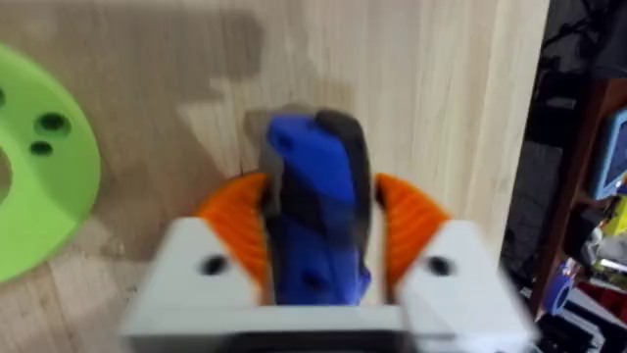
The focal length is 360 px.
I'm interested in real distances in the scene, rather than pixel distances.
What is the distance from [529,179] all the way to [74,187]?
2.908m

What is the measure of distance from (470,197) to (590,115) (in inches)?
26.64

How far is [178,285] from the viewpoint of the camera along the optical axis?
0.110 m

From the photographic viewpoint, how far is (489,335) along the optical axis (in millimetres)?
95

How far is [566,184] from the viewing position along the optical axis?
34.97 inches

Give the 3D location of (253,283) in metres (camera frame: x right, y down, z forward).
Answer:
(-0.020, 0.036, 0.113)

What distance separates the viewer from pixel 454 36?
0.261 m

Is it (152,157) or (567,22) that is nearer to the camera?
(152,157)

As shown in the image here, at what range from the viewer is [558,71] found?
211.4 cm

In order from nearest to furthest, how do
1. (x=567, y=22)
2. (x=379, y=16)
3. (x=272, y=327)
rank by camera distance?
(x=272, y=327)
(x=379, y=16)
(x=567, y=22)

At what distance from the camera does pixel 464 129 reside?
0.306m

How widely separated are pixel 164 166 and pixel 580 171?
0.981 m

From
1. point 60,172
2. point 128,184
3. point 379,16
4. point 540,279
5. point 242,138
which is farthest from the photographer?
point 540,279

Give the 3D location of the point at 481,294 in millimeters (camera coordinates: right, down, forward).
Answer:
(49, 37, 106)

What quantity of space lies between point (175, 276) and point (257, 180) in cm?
7.5

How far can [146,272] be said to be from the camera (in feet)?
0.573

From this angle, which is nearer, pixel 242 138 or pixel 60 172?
pixel 60 172

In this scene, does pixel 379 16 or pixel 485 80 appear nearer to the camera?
pixel 379 16

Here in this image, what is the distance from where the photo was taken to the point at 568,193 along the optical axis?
889 millimetres

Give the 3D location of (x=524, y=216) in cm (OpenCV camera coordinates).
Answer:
(157.1, 34.1, 271.9)

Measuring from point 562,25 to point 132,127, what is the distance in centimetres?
252.9

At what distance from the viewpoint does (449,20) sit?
0.252 m

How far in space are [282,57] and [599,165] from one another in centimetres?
94.7
